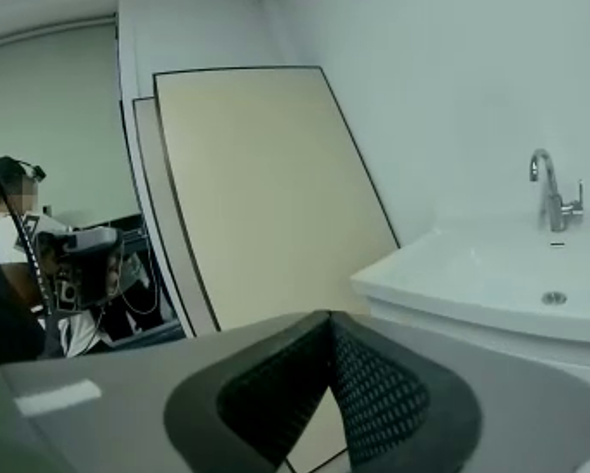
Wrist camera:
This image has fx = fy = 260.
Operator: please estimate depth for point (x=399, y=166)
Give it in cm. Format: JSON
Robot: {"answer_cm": 111.0}
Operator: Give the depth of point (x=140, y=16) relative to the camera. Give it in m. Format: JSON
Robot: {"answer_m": 1.195}
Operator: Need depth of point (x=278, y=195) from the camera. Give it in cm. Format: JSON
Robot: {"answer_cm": 110.2}
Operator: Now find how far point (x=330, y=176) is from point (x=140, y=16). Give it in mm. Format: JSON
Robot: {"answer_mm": 1583}
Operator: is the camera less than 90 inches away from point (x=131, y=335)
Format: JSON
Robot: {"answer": true}
